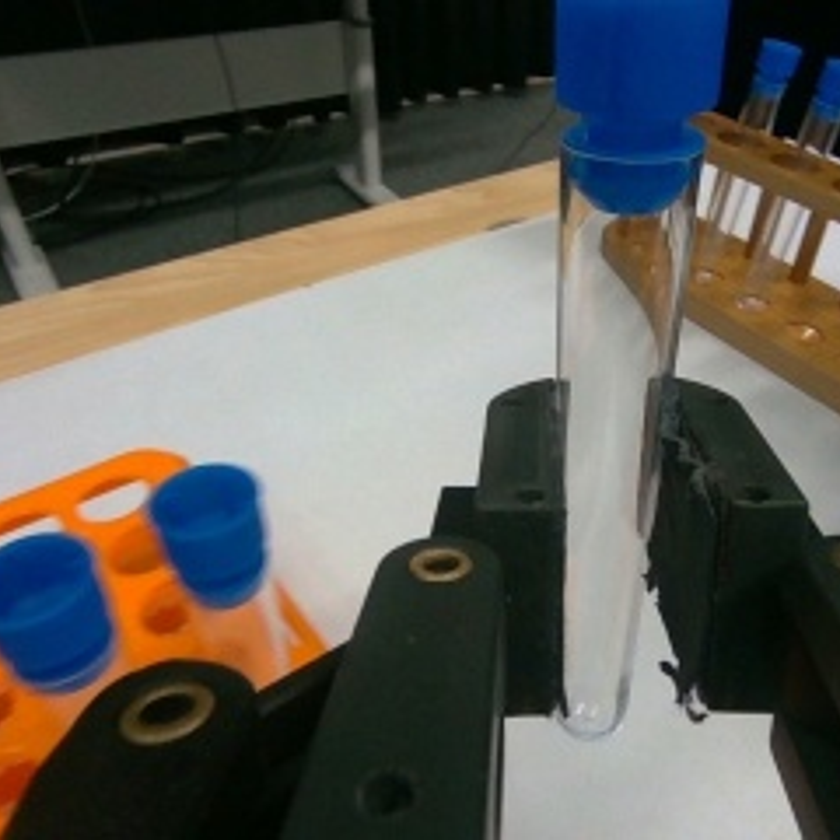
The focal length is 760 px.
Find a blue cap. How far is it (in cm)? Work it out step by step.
Location: (33, 600)
Opposite edges: (16, 540), (59, 691)
Size in pixels = sqrt((59 - 16)^2 + (691 - 540)^2) = 157 px
Actual size: about 2.2 cm
Depth = focal length * actual size / size in pixels = 760 * 2.2 / 157 = 10.6 cm
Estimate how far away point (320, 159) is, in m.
1.998
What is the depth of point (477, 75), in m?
2.388
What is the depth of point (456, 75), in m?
2.338
